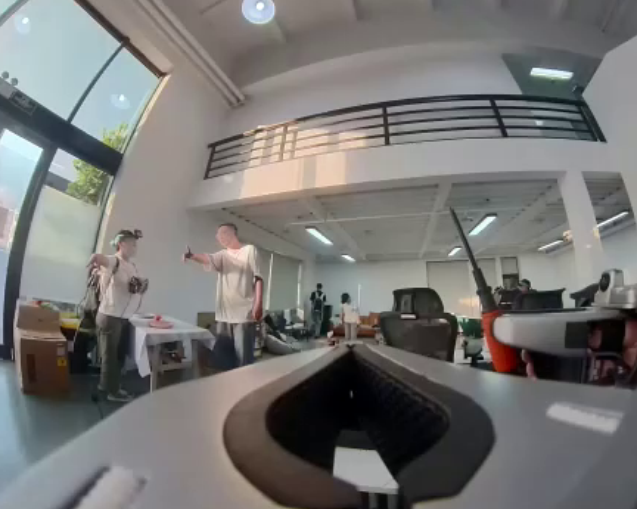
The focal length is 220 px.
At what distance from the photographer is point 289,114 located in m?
3.422

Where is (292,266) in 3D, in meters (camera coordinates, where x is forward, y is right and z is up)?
(7.248, -0.839, -0.384)

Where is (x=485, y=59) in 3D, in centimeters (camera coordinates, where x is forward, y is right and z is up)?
(231.9, 275.4, 335.8)

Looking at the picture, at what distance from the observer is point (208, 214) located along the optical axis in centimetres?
395.9

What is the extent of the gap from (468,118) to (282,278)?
19.843 feet

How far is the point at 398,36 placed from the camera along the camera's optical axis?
2.694 m

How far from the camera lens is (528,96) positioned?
6.326 ft

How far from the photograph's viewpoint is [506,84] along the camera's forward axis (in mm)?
2172

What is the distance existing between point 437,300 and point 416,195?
2458 millimetres

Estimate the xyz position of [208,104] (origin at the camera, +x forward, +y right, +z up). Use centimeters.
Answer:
(359.5, -219.4, 280.9)

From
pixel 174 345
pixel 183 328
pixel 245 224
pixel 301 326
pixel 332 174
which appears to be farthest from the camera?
pixel 301 326

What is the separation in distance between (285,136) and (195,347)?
310.1 centimetres

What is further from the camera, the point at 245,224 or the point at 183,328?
the point at 245,224

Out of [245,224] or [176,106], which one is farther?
[245,224]

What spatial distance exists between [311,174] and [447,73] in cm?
286.8

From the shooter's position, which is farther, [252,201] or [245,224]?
[245,224]

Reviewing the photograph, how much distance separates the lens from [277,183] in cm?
287.4

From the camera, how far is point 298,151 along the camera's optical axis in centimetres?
315.0

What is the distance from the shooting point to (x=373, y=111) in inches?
109.58

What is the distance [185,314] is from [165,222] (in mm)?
1540

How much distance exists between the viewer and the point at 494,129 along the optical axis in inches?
84.07

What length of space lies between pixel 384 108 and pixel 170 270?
405.5cm

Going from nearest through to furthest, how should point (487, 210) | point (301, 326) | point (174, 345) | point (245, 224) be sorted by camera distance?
point (174, 345), point (487, 210), point (245, 224), point (301, 326)
